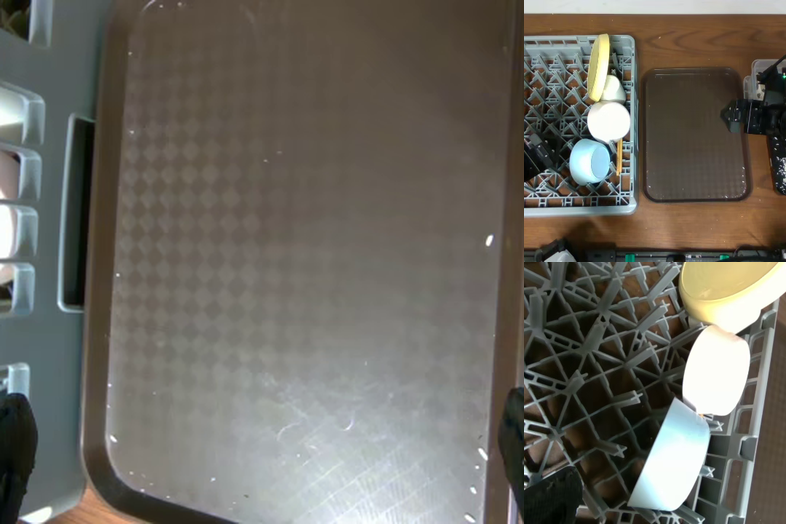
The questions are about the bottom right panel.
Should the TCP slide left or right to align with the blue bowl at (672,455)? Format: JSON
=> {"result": "left"}
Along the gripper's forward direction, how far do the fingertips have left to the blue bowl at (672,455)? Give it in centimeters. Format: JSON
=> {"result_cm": 8.8}
